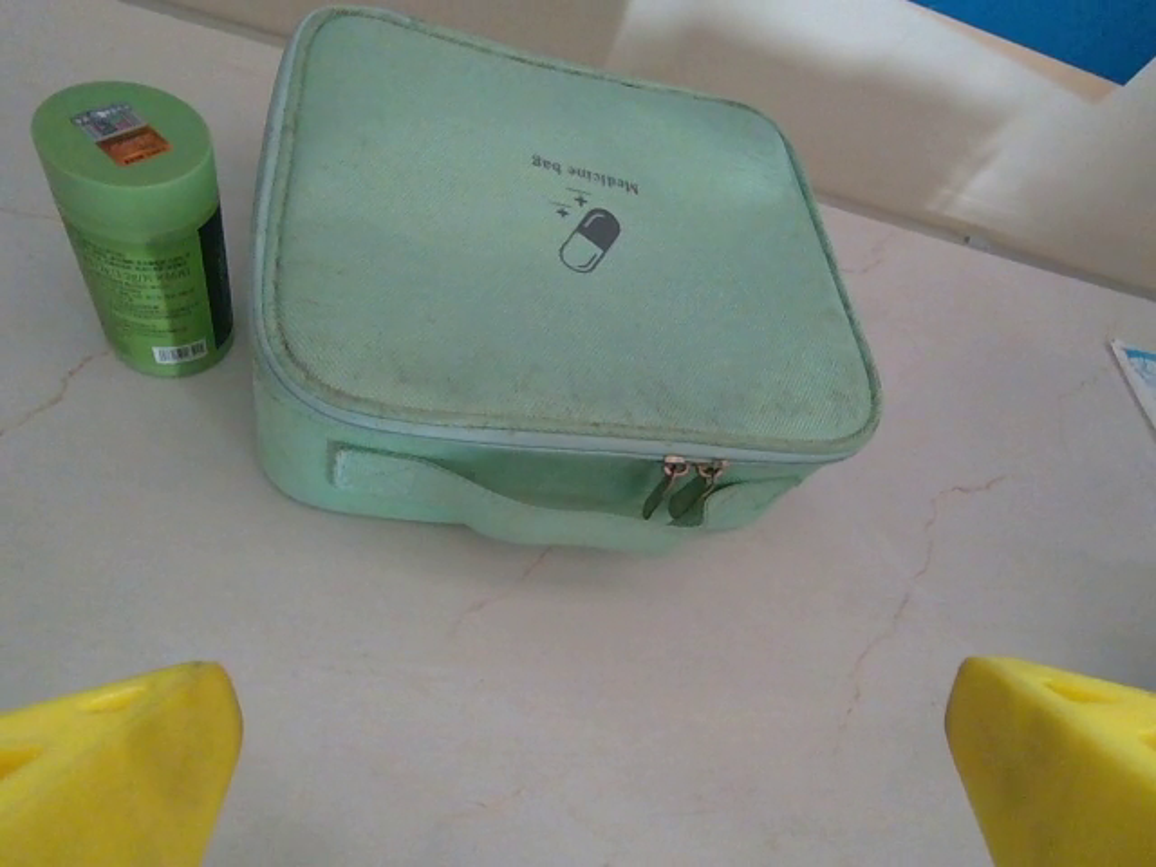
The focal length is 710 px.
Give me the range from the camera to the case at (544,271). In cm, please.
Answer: 28.1 centimeters
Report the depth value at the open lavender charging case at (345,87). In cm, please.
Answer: I can't see the open lavender charging case here.
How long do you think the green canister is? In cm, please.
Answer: 11.3 centimeters
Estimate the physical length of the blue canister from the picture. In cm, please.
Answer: No blue canister in view, so I can't say.
